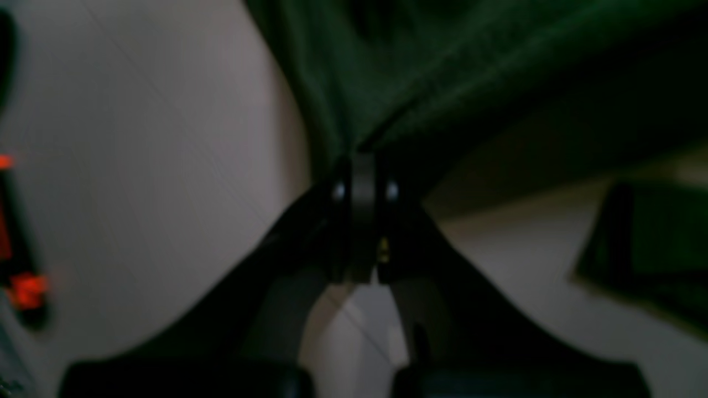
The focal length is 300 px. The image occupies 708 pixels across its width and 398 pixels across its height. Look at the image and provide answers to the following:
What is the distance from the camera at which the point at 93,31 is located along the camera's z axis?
0.645ft

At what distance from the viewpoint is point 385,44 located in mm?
154

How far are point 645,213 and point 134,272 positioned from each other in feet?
1.07

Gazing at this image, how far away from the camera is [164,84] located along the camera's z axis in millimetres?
193

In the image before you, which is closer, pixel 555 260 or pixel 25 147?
pixel 555 260

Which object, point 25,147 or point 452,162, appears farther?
point 25,147

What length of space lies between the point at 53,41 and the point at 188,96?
0.11 m

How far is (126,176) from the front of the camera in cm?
21.2

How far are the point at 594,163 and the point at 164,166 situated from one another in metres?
0.25

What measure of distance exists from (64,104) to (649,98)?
35.2 cm

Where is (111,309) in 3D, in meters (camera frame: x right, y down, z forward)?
(-0.203, 0.088, 0.243)

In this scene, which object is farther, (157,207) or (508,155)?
(157,207)

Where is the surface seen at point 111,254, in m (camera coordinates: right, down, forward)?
(-0.192, 0.041, 0.230)

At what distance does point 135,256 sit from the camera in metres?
0.23

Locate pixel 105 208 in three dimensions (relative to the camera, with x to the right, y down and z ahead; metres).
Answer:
(-0.190, 0.005, 0.222)

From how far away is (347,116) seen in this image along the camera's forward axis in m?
0.16

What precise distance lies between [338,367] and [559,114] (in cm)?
20.5

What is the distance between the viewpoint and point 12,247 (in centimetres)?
22.4

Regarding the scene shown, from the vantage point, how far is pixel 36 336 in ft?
0.88

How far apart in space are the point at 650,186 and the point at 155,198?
11.42 inches

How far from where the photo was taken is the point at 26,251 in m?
0.23
